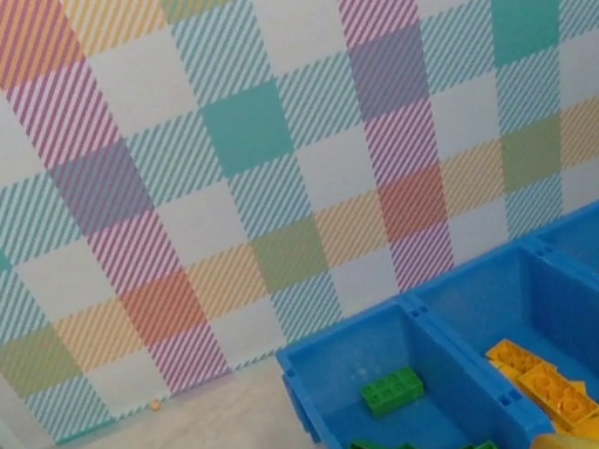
A string stretched from the blue bin at [318, 424] to the surface at [596, 283] would measure 0.297 m.
The distance of the surface at [80, 426] from the yellow-orange bricks at [557, 386] is about 0.578 m.
The straight-line distance between the surface at [231, 424] and the surface at [403, 386] is 0.211 m.
The z-distance from the camera to the yellow-orange bricks at [557, 386] is 0.524 m.
